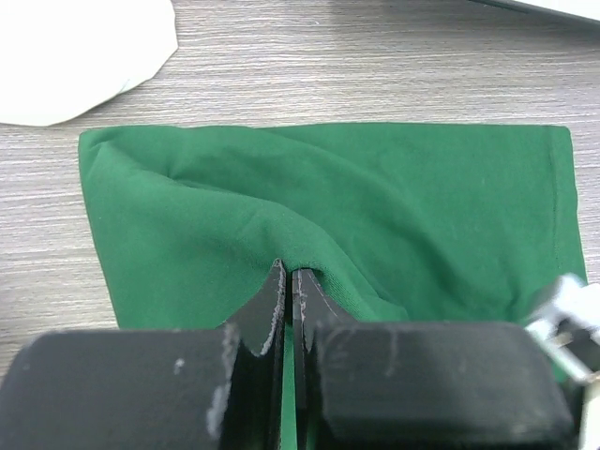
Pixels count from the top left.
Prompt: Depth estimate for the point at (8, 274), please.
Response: It's roughly 11 inches from the lens.

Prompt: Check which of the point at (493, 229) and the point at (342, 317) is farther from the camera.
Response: The point at (493, 229) is deeper.

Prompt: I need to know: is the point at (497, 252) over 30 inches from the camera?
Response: no

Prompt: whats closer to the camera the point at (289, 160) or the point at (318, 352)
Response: Going with the point at (318, 352).

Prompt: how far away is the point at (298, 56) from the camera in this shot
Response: About 13 inches from the camera.

